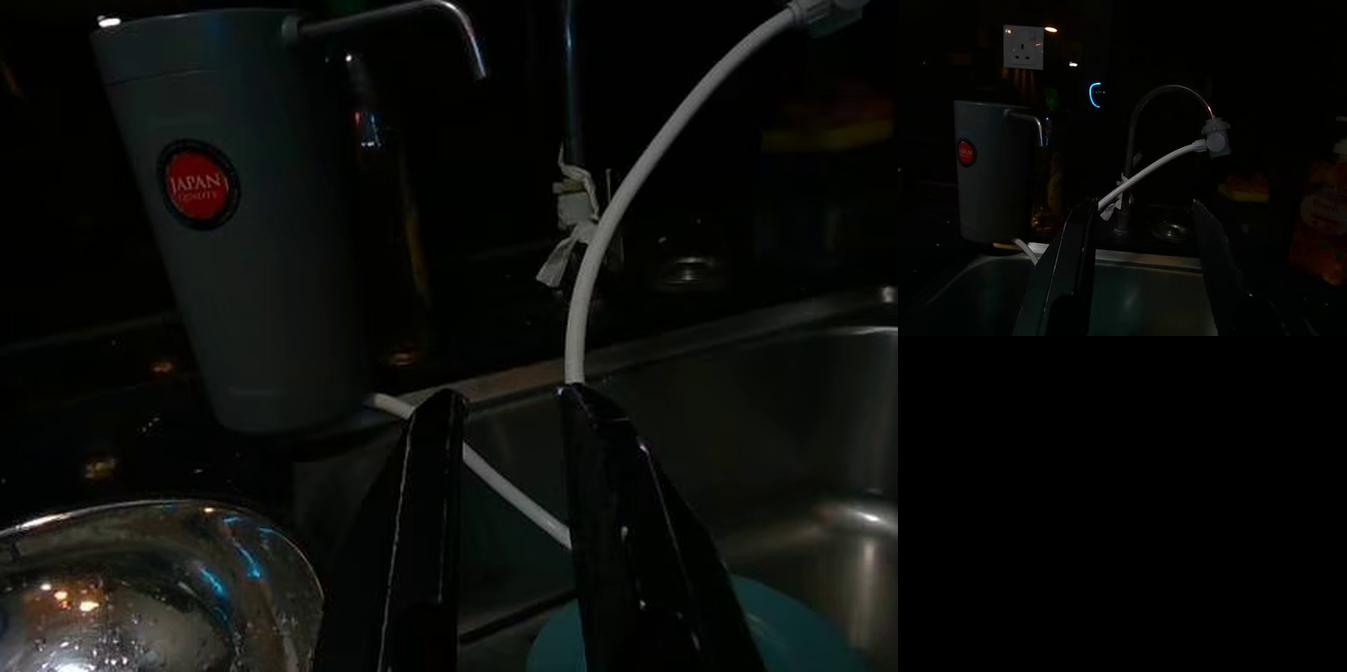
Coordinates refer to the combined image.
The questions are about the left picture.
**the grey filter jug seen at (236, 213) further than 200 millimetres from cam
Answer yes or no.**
Yes

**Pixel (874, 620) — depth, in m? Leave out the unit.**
0.435

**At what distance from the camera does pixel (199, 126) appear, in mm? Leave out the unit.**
326

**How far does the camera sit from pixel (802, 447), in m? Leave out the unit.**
0.503

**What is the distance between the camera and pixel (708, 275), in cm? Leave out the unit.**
53.9

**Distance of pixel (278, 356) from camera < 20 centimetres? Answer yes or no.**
No

